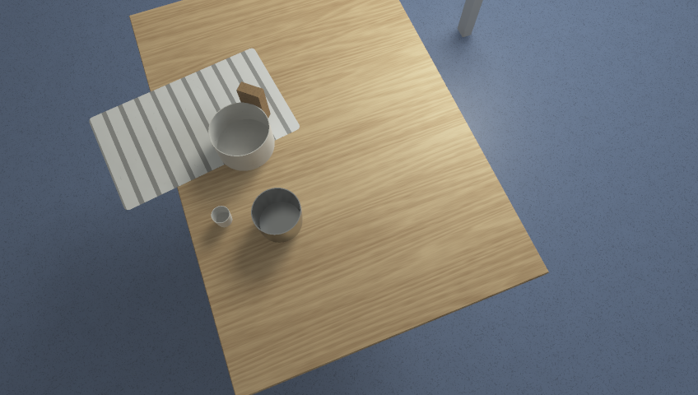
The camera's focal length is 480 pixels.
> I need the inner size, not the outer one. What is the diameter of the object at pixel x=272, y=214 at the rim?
110 mm.
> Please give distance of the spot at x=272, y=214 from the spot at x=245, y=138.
222 mm.
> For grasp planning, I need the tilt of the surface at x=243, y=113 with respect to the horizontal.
90°.
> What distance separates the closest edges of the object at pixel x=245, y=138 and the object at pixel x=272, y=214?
101 mm.
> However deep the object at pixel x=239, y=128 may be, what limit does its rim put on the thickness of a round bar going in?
146 mm.
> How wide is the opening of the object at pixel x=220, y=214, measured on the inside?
41 mm.
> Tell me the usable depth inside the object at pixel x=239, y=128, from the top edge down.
77 mm.
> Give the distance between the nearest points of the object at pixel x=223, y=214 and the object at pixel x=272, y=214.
59 mm.
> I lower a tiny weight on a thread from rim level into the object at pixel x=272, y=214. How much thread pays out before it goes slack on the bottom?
75 mm.
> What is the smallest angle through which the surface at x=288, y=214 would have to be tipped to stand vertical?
90°.
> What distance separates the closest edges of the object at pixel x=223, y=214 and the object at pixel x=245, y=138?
113 mm.
